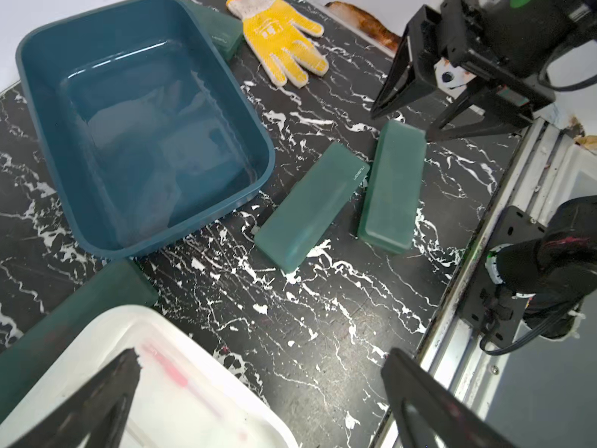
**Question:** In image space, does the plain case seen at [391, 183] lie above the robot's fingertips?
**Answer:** Yes

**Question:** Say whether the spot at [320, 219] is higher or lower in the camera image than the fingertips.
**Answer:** Higher

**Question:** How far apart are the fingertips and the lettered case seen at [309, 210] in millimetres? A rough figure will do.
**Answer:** 271 mm

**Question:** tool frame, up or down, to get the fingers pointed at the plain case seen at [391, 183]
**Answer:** Down

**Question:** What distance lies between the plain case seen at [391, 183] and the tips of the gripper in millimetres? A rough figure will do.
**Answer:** 349 mm

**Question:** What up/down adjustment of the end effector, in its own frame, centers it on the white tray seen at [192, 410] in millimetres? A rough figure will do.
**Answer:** Down: 210 mm

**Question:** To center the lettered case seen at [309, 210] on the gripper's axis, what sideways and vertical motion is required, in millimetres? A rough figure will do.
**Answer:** Right: 63 mm, down: 60 mm

